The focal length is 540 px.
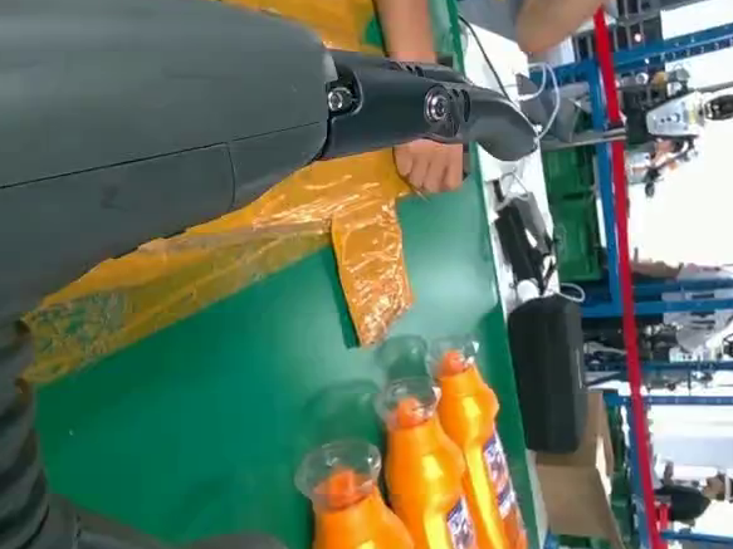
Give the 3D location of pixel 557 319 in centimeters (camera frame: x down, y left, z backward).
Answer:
(8.2, -34.4, -95.0)

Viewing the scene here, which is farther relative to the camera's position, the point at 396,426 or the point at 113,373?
the point at 396,426

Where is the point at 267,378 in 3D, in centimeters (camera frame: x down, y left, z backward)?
(7.7, 7.2, -40.1)

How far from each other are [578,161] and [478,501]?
2.36 metres

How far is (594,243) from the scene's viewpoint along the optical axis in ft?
8.67

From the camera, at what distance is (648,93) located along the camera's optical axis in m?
4.22

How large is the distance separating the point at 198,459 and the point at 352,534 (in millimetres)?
139

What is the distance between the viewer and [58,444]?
0.27 m

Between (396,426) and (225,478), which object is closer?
(225,478)

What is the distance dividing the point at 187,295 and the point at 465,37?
2.247ft

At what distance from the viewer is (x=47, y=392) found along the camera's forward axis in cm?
26.5

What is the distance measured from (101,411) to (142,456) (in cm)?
3.8

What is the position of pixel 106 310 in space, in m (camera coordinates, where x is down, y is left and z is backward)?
(0.019, 0.137, -0.294)

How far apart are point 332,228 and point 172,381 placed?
206 mm

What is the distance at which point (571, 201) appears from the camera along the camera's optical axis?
2.64 meters

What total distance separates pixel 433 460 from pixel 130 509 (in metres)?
0.29

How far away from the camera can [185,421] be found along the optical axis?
33.4 cm

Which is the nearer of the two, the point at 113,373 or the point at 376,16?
the point at 113,373

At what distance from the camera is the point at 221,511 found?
35.3cm

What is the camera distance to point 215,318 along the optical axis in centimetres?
36.3

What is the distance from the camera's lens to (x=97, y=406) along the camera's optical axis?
286mm
